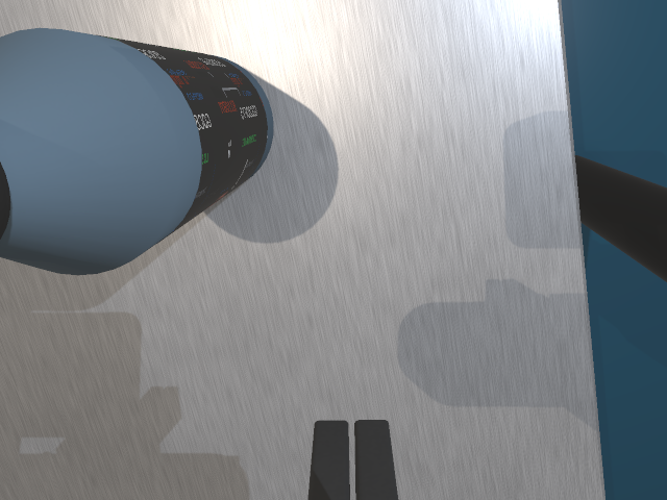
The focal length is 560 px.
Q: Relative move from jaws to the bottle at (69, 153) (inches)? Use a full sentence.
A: The gripper-frame move from the fingertips to the bottle at (69, 153) is 2.3 in to the left, 1.7 in up and 1.7 in forward.
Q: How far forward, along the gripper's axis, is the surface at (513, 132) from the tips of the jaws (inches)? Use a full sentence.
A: The surface at (513, 132) lies ahead of the gripper tips, along the gripper axis, by 7.4 in.
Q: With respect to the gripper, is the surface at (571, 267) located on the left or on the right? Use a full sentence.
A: With the gripper as reference, the surface at (571, 267) sits to the right.
